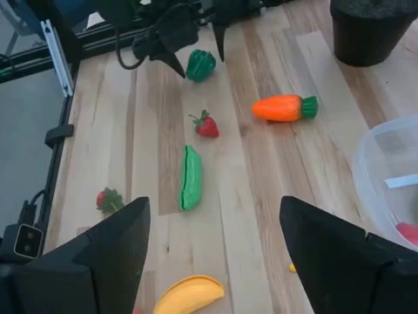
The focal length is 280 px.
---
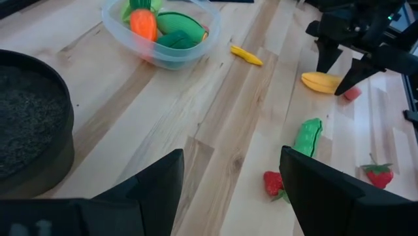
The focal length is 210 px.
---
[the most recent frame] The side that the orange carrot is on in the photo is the left.
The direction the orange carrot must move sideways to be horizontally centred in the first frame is left.
